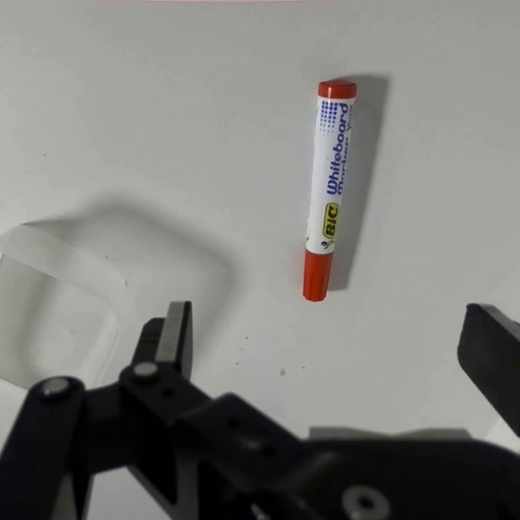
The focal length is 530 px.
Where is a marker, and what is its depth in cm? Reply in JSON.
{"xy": [335, 91], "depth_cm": 27.5}
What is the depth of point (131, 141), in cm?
30.9
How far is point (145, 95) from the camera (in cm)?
29.6
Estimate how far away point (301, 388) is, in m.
0.40
